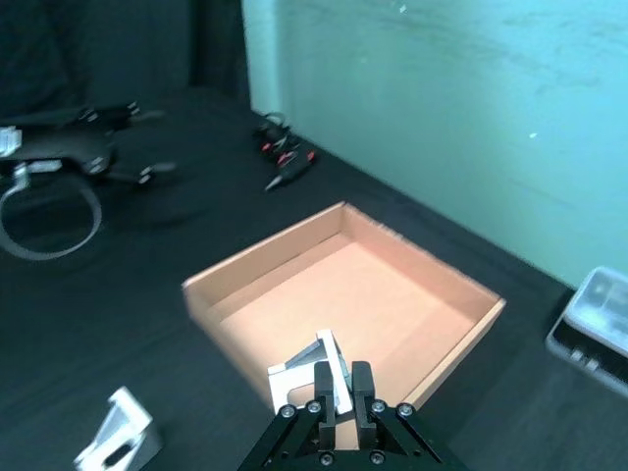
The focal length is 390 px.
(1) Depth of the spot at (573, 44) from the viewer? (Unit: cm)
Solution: 55.2
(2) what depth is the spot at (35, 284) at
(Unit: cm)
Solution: 37.3
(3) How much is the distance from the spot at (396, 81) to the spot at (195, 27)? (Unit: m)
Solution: 0.465
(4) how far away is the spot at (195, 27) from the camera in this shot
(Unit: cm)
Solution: 86.1
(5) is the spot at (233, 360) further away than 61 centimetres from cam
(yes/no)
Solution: no
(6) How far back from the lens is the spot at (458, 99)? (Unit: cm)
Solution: 71.8
